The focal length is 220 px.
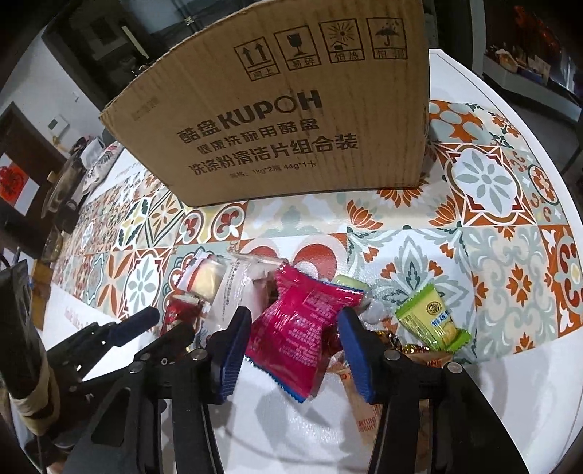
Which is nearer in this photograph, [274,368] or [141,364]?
[141,364]

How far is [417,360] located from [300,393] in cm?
7.0

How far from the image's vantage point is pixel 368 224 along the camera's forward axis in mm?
158

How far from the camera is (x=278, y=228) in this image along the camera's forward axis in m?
0.183

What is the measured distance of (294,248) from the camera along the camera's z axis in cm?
17.1

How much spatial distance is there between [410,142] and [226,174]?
5.50 inches

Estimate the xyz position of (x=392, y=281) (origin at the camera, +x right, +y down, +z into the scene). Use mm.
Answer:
(64, 20, 137)

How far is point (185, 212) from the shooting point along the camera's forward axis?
0.778 ft

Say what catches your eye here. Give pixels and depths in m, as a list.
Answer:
- pink snack packet [301, 328]: 0.114 m
- cardboard box [277, 120]: 0.117 m

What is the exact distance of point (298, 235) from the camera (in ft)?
0.572

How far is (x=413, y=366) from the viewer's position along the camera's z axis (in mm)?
66

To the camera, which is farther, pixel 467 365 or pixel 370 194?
pixel 370 194

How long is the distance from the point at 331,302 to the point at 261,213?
0.358ft

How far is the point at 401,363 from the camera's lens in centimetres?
6.7

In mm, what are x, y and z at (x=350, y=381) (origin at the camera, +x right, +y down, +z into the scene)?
(32, 74, 109)

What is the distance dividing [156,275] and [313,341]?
0.191 m

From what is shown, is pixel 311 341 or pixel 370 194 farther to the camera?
pixel 370 194

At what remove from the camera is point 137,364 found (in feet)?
0.206
